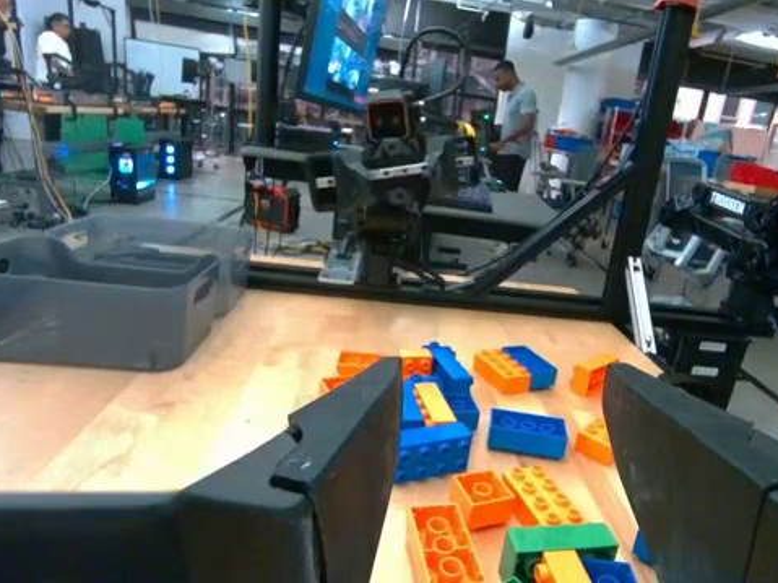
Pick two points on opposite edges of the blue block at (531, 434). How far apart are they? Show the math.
Actual size ≈ 6.5 cm
Opposite edges: (489, 428), (568, 440)
Apparent size = √((568 − 489)² + (440 − 428)²) = 80 px
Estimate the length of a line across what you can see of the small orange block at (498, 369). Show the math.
Actual size ≈ 6.7 cm
Opposite edges: (478, 353), (525, 390)
Apparent size = √((525 − 478)² + (390 − 353)²) = 60 px
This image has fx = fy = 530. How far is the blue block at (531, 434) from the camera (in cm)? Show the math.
Distance from the camera = focal length × actual size ÷ apparent size = 530 × 6.5 ÷ 80 = 43.1 cm
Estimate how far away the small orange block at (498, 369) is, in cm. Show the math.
Distance from the camera = focal length × actual size ÷ apparent size = 530 × 6.7 ÷ 60 = 59.2 cm
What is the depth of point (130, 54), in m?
4.27
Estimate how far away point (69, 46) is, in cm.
396.6
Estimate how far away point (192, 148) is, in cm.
458.7
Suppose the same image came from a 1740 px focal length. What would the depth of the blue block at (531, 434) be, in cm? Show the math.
Distance from the camera = focal length × actual size ÷ apparent size = 1740 × 6.5 ÷ 80 = 141.4 cm
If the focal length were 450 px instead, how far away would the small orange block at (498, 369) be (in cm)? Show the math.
Distance from the camera = focal length × actual size ÷ apparent size = 450 × 6.7 ÷ 60 = 50.2 cm
